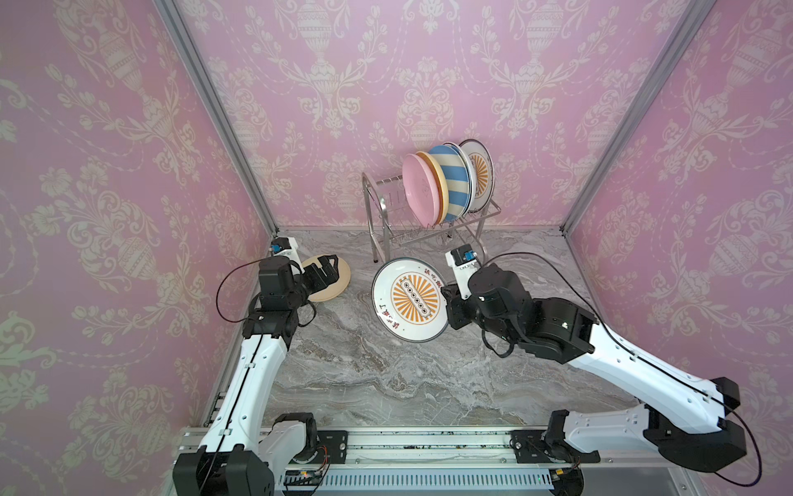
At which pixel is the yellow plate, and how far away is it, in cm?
(443, 187), 73.3 cm
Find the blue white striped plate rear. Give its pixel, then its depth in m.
(455, 172), 0.793 m
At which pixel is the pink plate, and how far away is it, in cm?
(416, 184), 87.5 cm
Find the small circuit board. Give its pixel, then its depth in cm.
(300, 478), 74.7 cm
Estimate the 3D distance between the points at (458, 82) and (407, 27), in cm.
18.8
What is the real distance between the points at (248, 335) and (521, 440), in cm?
68.5
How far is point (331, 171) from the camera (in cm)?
107.3
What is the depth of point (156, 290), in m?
0.703
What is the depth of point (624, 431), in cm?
51.5
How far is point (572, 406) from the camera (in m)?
0.818
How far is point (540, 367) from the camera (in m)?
0.881
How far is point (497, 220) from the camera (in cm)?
125.4
